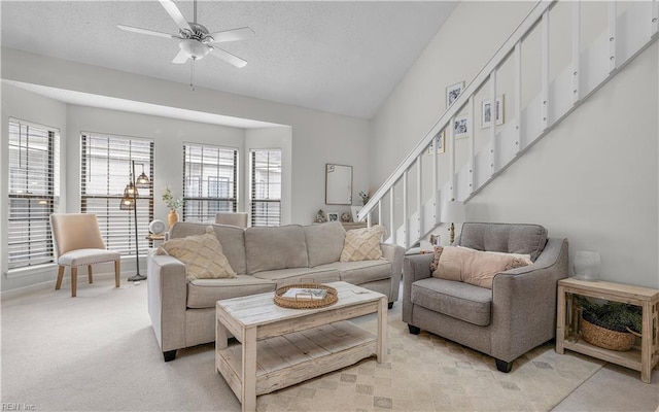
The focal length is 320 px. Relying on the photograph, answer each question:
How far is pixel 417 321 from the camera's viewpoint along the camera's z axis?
276cm

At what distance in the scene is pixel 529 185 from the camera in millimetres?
3137

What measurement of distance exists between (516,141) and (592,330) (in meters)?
1.71

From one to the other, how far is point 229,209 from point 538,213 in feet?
15.6

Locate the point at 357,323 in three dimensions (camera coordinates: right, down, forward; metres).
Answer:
(0.26, 1.09, 3.00)

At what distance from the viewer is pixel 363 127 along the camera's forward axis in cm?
650

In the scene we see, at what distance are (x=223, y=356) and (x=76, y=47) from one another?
4040 mm

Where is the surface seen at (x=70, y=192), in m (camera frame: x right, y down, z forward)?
(-3.66, -0.20, 4.58)

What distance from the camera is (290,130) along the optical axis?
223 inches

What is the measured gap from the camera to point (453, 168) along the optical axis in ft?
11.8

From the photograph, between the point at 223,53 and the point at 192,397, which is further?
the point at 223,53

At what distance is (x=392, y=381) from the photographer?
2064mm

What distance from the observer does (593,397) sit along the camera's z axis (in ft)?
6.35

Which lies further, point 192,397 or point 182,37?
point 182,37

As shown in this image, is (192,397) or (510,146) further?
(510,146)

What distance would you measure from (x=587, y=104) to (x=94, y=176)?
6015 millimetres

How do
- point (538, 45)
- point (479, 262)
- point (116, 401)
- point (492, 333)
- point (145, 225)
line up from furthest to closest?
1. point (145, 225)
2. point (538, 45)
3. point (479, 262)
4. point (492, 333)
5. point (116, 401)

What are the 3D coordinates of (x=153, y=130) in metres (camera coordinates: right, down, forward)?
(-2.76, -1.19, 5.10)

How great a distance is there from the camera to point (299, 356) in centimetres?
204

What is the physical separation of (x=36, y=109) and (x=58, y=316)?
2.68 meters

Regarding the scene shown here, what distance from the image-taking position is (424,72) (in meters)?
5.32

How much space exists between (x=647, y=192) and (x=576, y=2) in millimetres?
1686

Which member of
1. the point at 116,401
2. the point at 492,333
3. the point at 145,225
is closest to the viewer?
the point at 116,401
